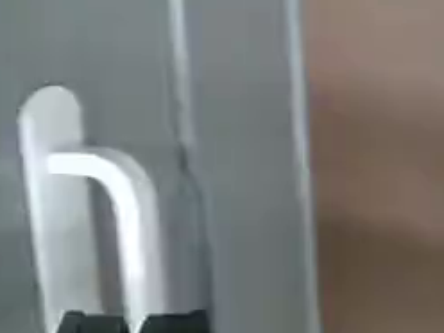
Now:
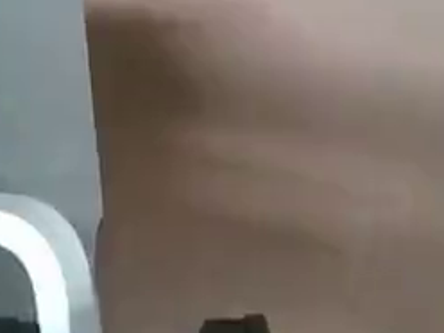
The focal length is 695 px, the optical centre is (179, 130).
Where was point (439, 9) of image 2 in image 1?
out of view
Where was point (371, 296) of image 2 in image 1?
out of view
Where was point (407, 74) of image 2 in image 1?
out of view
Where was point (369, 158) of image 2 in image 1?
out of view
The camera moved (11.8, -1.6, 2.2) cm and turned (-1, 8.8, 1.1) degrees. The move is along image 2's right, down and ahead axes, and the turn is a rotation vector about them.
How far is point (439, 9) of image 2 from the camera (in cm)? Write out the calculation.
Match in image 1: out of view, so can't triangulate
Depth by eye: about 34.6 cm
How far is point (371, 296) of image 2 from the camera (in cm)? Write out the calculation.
Match in image 1: out of view, so can't triangulate
Depth by eye: about 38.4 cm
